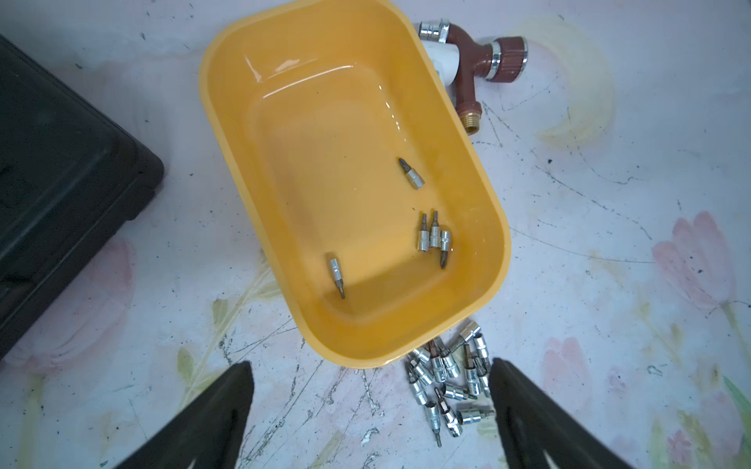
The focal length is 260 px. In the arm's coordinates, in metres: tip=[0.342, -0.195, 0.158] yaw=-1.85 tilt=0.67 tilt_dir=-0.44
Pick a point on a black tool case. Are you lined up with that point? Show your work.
Black tool case: pixel (82, 174)
Spot straight below the gripper: (350, 322)
Offset right in the picture ≈ -0.170 m
Offset up in the picture ≈ 0.093 m
Picture right, in the arm's axes = (cos(yaw), sin(yaw)) = (cos(-1.85), sin(-1.85)) = (-0.276, -0.961)
Picture up, in the arm's axes = (-sin(yaw), cos(yaw)) = (0.961, -0.276)
Move = offset right × picture right + offset up × picture up = -0.170 × (-0.276, -0.961) + 0.093 × (0.961, -0.276) = (0.136, 0.138) m
New position = tip + move = (0.342, -0.195) + (0.136, 0.138) = (0.478, -0.057) m
Length of the move = √(0.136² + 0.138²) = 0.194 m
Lined up (within 0.02 m)? 0.194 ≥ 0.02, so no
